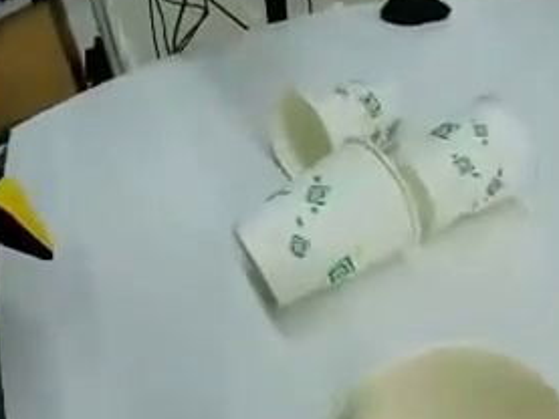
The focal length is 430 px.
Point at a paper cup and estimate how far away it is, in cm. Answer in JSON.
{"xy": [342, 216], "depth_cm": 21.1}
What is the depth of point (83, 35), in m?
1.881
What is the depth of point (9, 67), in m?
1.266
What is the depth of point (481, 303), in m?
0.237
